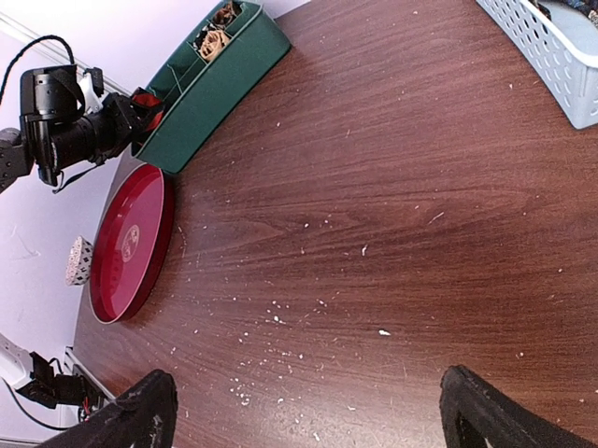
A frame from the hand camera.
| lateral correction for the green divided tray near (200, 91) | left |
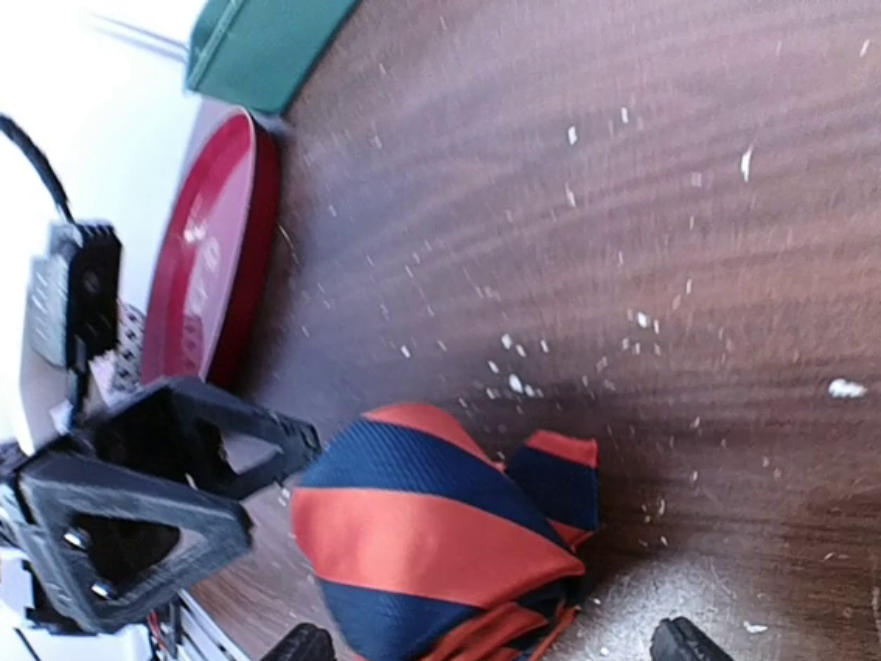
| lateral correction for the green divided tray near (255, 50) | left |
